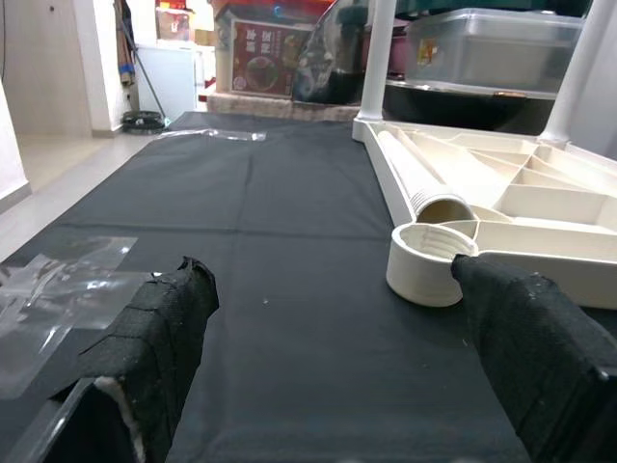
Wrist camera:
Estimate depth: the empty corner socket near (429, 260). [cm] 23.8 cm
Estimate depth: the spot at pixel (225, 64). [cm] 112.6 cm
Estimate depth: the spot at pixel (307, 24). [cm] 108.8 cm
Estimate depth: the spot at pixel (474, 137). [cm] 67.5 cm
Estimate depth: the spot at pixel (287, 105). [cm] 114.2 cm
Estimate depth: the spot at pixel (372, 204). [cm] 40.6 cm
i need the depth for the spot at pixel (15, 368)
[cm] 17.5 cm
